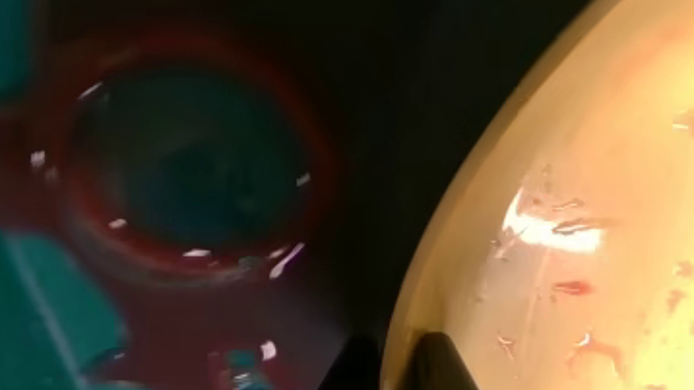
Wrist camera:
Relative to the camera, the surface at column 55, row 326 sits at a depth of 10.6 centimeters.
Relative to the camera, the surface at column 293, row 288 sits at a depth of 9.9 centimeters.
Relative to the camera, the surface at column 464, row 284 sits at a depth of 9.4 centimeters.
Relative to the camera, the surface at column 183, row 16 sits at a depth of 7.6 centimeters.
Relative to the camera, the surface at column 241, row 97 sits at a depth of 8.2 centimeters.
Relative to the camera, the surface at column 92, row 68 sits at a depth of 8.1 centimeters.
